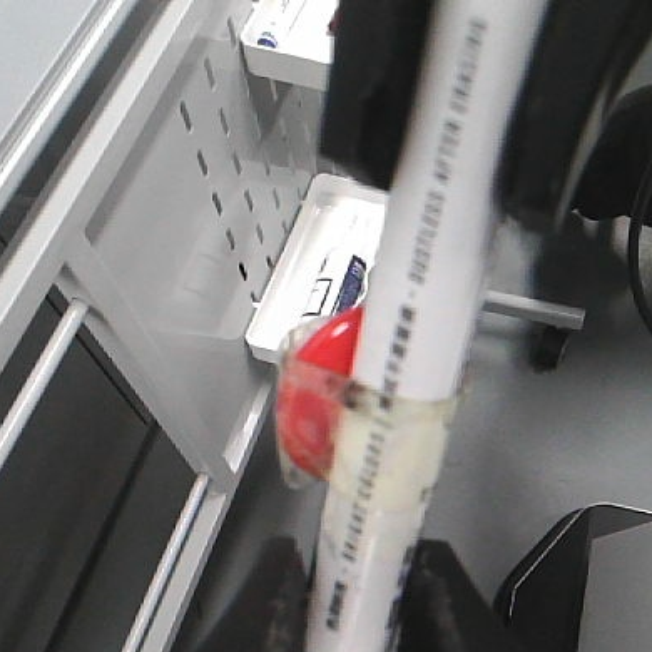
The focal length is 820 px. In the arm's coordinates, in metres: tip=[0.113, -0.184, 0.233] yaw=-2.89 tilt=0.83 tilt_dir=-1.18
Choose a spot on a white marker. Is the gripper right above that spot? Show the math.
White marker: at (408, 370)
Where the gripper would land: (356, 602)
Gap right in the picture ~ 0.010 m
Gap up in the picture ~ 0.017 m
Picture right, in the arm's axes = (cos(yaw), sin(yaw)) = (cos(-2.89), sin(-2.89)) = (-0.969, -0.249)
Picture up, in the arm's axes = (-sin(yaw), cos(yaw)) = (0.249, -0.969)
Move = gap right * picture right + gap up * picture up = 0.010 * (-0.969, -0.249) + 0.017 * (0.249, -0.969) = (-0.005, -0.019) m
Goal = tip + move = (0.113, -0.184) + (-0.005, -0.019) = (0.108, -0.203) m
Length of the move = sqrt((-0.005)**2 + (-0.019)**2) = 0.01965 m
Lined up (within 0.02 m)? 0.01965 < 0.02, so yes
